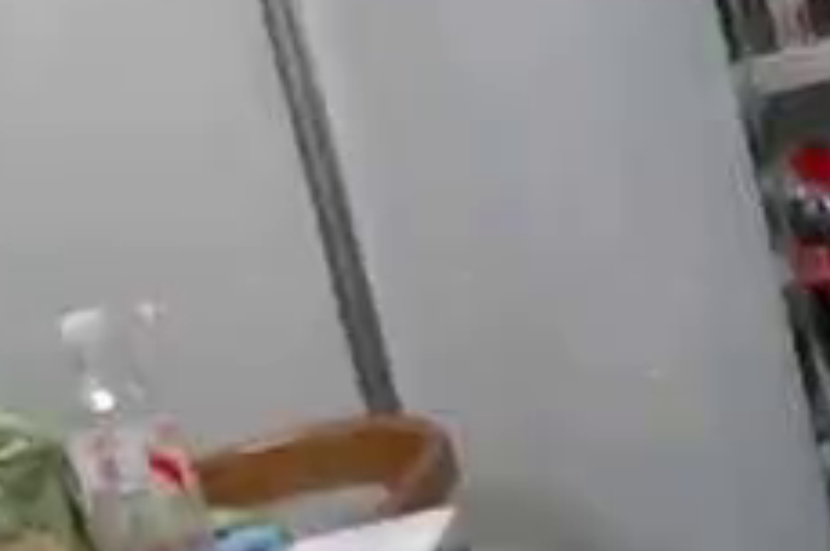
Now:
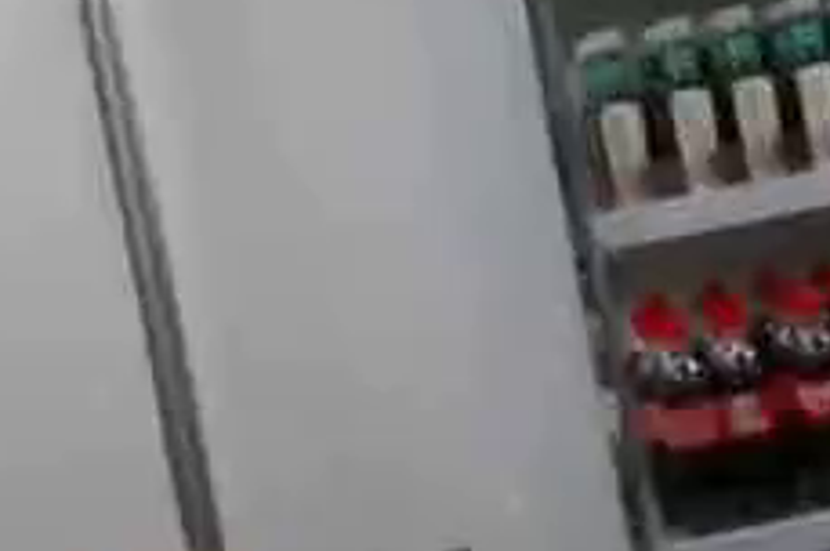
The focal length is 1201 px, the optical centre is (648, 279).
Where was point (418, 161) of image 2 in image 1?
[569, 20]
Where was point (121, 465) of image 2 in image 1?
[302, 329]
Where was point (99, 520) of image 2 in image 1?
[285, 377]
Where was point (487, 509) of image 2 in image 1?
[650, 363]
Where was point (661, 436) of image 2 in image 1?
[826, 281]
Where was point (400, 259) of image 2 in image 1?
[555, 119]
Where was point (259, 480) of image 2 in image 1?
[431, 340]
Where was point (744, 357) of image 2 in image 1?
out of view
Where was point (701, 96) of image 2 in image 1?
out of view
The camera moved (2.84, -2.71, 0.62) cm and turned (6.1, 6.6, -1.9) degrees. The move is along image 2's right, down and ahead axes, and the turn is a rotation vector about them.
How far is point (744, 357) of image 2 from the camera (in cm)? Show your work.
Same point in image 1: out of view, so can't triangulate
Depth ≈ 129.0 cm
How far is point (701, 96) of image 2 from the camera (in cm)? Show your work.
Same point in image 1: out of view, so can't triangulate
Depth ≈ 128.3 cm
